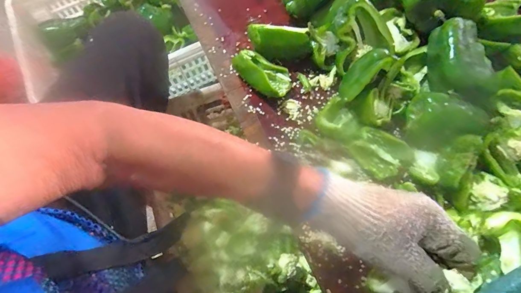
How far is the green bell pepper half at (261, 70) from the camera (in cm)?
47.0
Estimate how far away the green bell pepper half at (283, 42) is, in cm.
47.0
